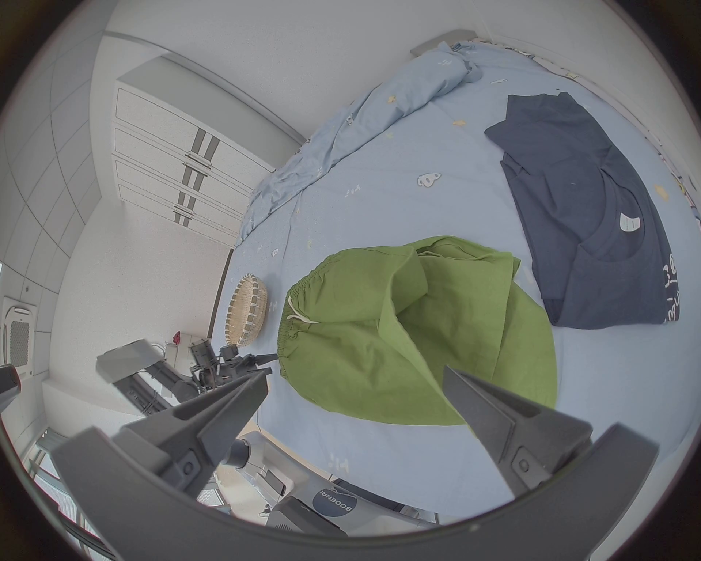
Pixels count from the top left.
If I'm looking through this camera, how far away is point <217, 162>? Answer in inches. 44.1 in.
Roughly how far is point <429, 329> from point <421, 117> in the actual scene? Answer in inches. 22.5 in.
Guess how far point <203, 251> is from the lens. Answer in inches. 91.9 in.
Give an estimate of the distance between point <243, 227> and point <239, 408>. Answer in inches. 53.9 in.
